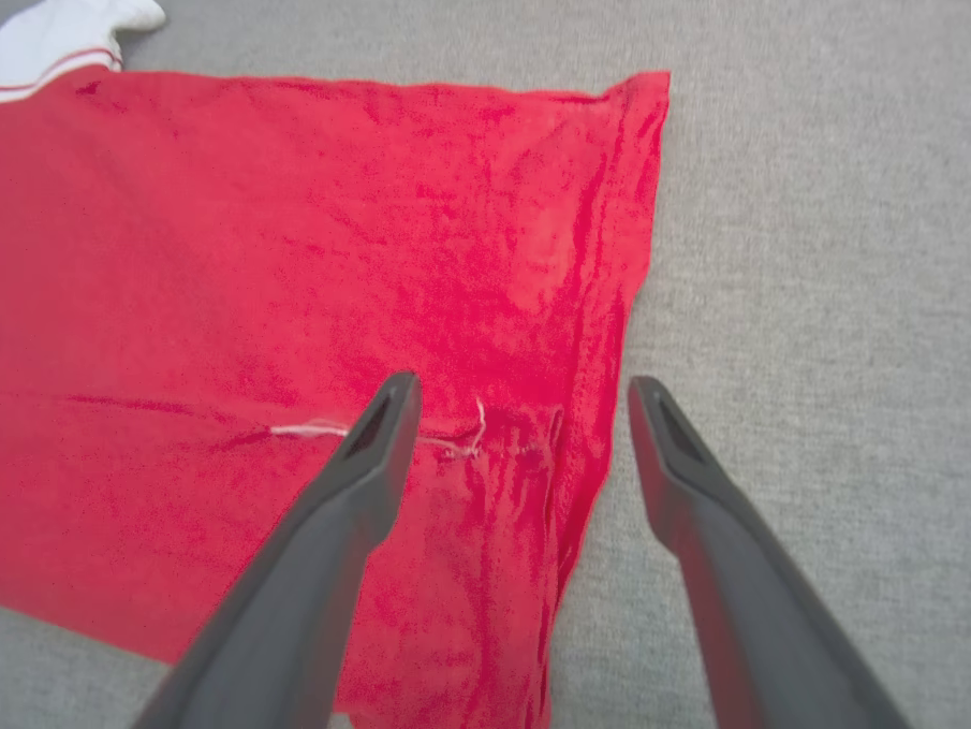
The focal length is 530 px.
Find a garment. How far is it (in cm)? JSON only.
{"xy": [302, 247], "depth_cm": 20.1}
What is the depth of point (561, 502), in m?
0.15
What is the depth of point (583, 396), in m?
0.16
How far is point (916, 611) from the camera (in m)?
0.13
